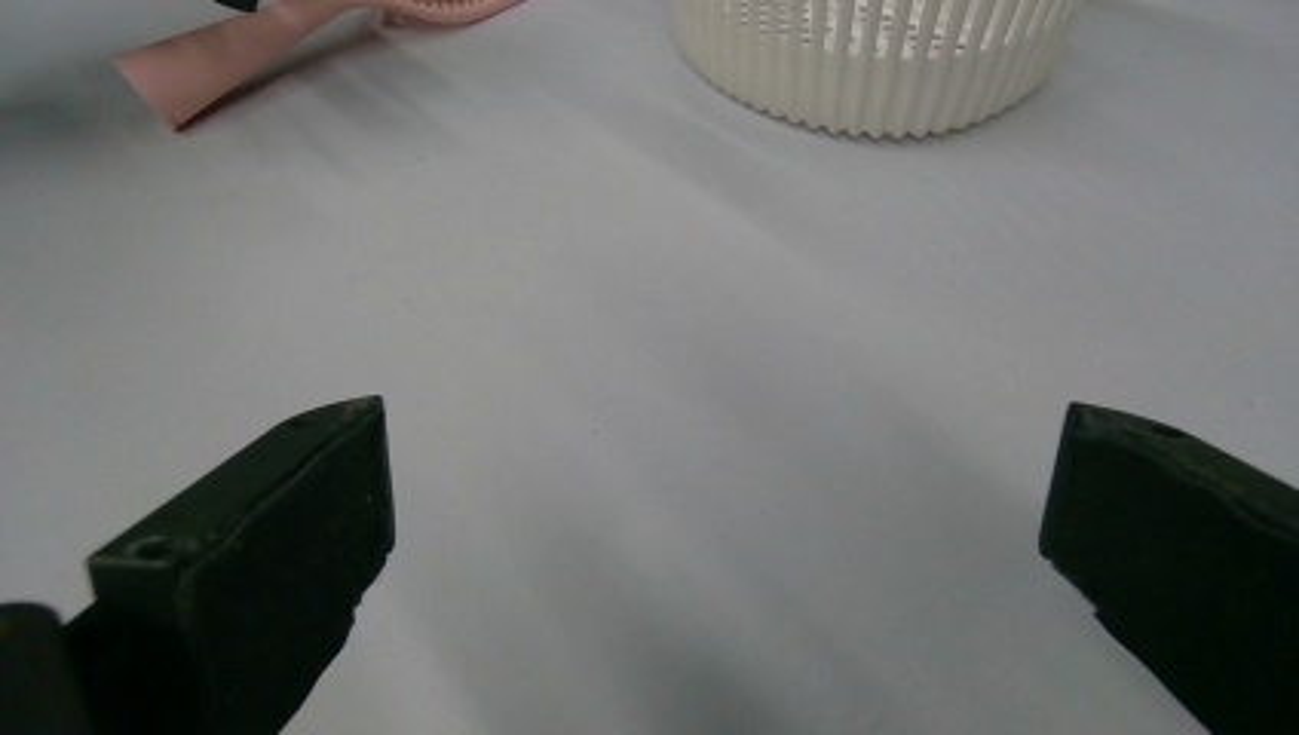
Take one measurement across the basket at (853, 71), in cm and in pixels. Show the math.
Physical size ≈ 12.0 cm
Edges: (696, 68), (1049, 68)
Size in pixels = 1049 − 696 = 353 px
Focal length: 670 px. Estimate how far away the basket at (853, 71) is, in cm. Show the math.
Depth = focal length × physical size / size in pixels = 670 × 12.0 / 353 = 22.8 cm
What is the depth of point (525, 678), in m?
0.138
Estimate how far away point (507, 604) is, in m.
0.147
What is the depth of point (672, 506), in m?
0.157
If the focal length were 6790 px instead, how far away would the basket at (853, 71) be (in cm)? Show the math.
Depth = focal length × physical size / size in pixels = 6790 × 12.0 / 353 = 230.8 cm
